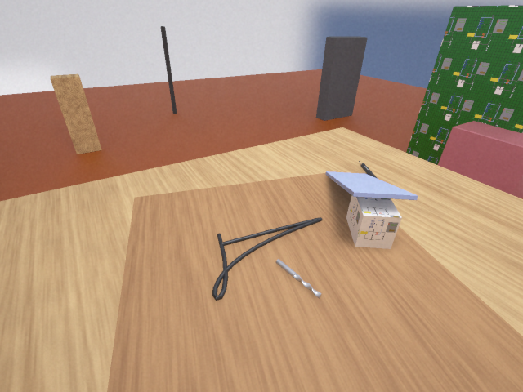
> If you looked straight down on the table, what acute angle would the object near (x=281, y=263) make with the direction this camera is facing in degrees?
42
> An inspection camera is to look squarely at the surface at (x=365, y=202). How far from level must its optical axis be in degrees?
90
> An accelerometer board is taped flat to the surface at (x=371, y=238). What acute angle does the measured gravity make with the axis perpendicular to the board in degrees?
90
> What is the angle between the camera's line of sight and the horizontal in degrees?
32
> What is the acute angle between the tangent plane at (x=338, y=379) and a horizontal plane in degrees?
0
